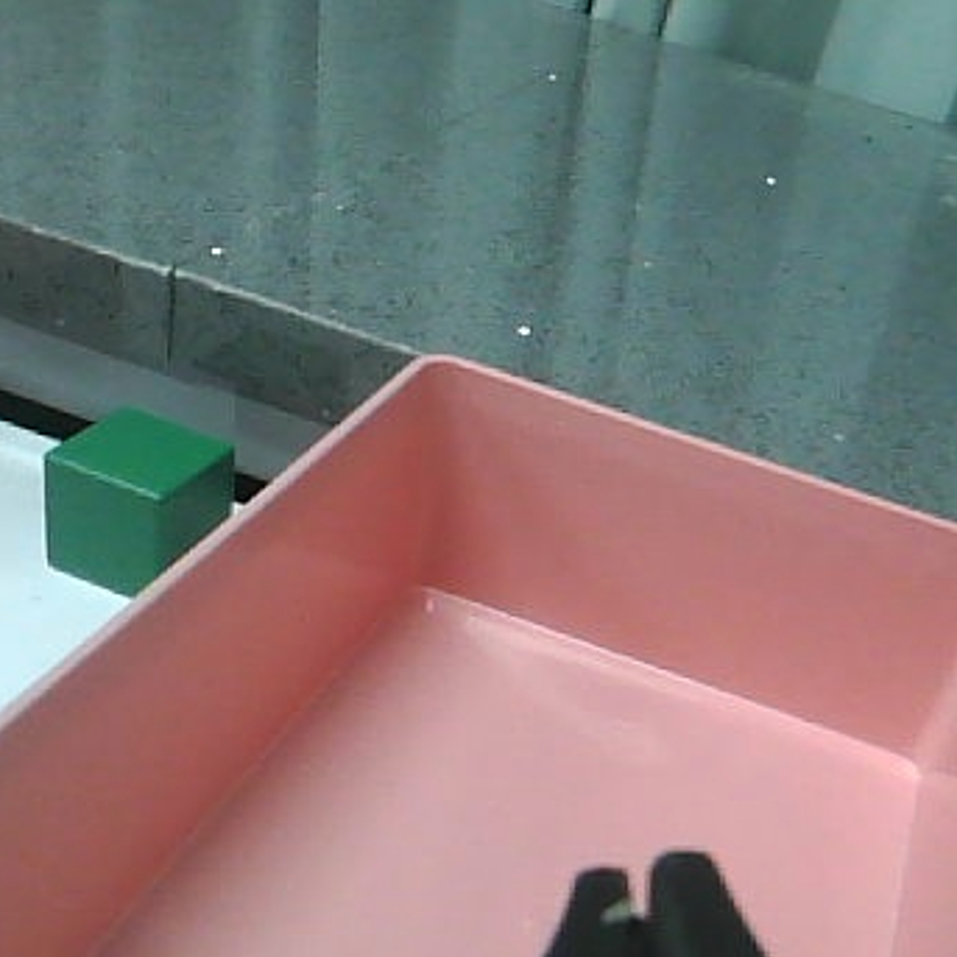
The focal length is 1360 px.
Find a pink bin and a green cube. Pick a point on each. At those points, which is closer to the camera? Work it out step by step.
Pink bin: pixel (177, 950), depth ≈ 38.0 cm
Green cube: pixel (138, 484), depth ≈ 48.5 cm
Comparison: 38.0 < 48.5
Answer: pink bin
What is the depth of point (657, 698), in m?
0.52
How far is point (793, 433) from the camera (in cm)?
53.1
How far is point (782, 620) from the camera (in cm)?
50.7
